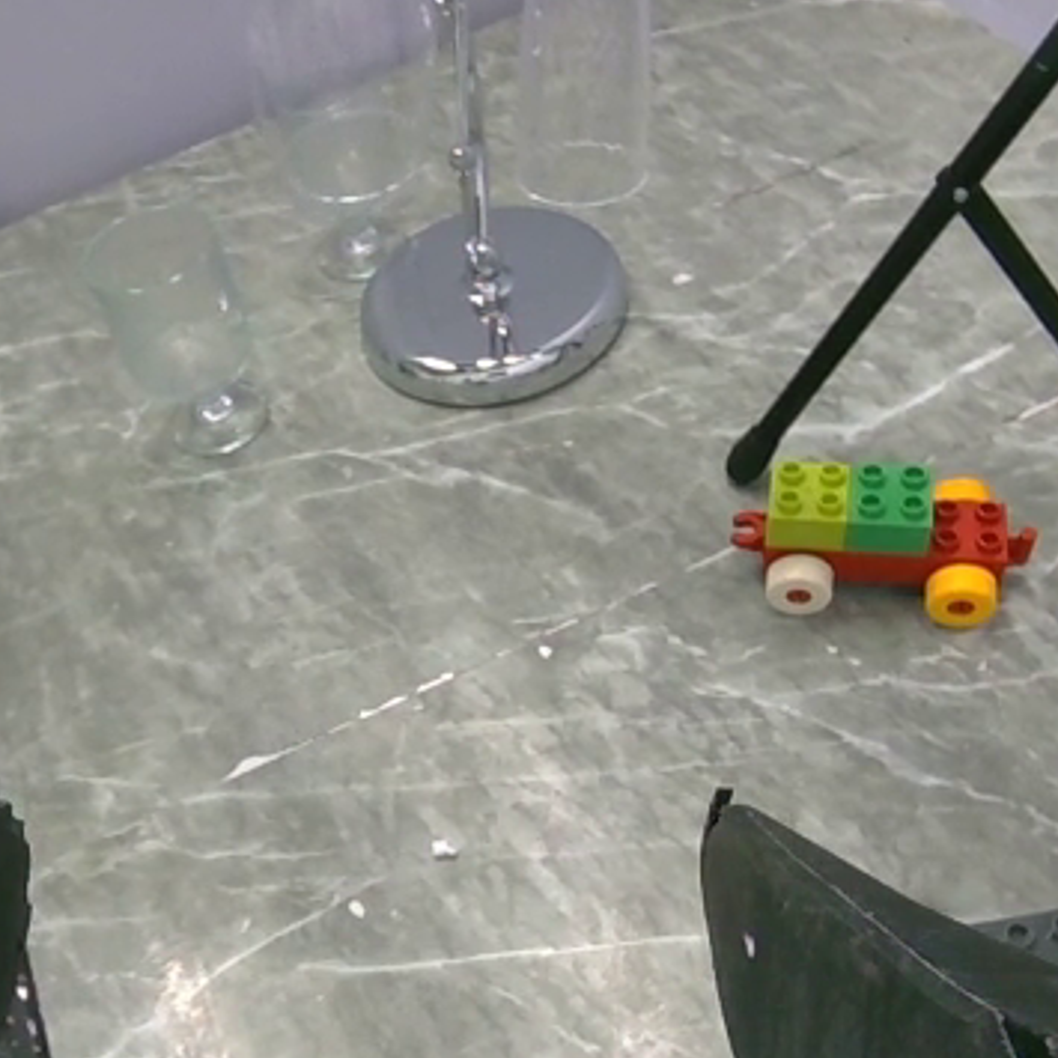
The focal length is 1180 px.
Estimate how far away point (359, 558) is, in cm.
57.4
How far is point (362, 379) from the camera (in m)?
0.647
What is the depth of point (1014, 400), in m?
0.552
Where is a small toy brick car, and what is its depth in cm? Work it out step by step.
Position in the image: (874, 523)
Edge pixels: (733, 528), (1030, 555)
Size in the image = √((1030 − 733)² + (555 − 528)²) = 298 px
True size ≈ 12.0 cm
Distance from the camera = focal length × true size / size in the image = 1180 × 12.0 / 298 = 47.5 cm
